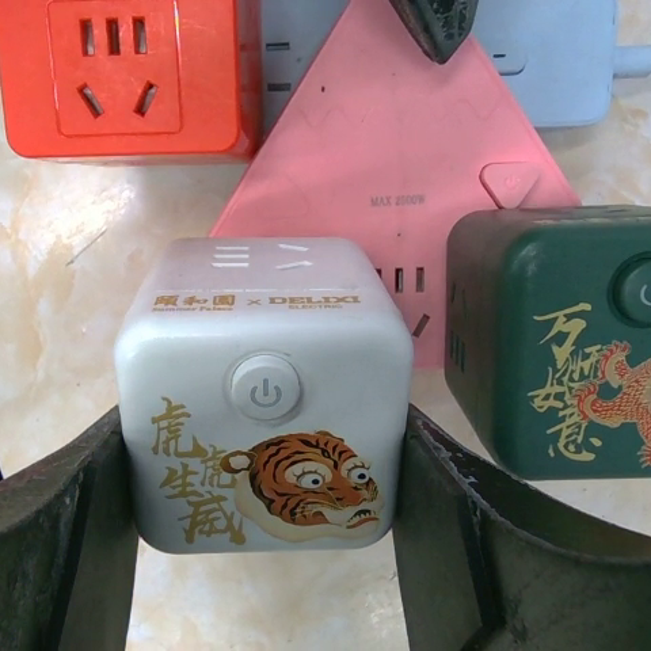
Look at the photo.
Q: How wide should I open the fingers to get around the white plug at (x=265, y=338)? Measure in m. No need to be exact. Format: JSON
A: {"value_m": 0.05}
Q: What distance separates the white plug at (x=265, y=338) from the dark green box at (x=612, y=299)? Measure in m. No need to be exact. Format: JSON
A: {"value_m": 0.07}
